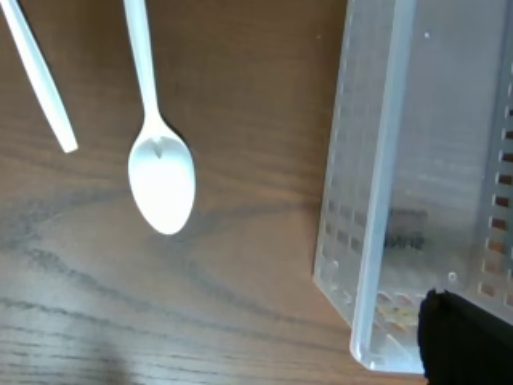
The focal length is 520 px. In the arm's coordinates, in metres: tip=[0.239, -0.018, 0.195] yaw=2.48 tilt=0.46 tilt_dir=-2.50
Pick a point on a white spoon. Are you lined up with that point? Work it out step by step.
White spoon: pixel (159, 156)
Going straight down, the gripper lands at: (134, 190)
Gap right in the picture ≈ 0.014 m
Gap up in the picture ≈ 0.020 m
Picture right, in the arm's axes = (cos(yaw), sin(yaw)) = (cos(2.48), sin(2.48)) = (-0.789, 0.614)
Picture up, in the arm's axes = (-sin(yaw), cos(yaw)) = (-0.614, -0.789)
Move = gap right · picture right + gap up · picture up = 0.014 · (-0.789, 0.614) + 0.020 · (-0.614, -0.789) = (-0.023, -0.007) m
New position = tip + move = (0.239, -0.018) + (-0.023, -0.007) = (0.216, -0.025) m
Length of the move = √((-0.023)² + (-0.007)²) = 0.024 m
Lined up (within 0.02 m)? 0.024 ≥ 0.02, so no
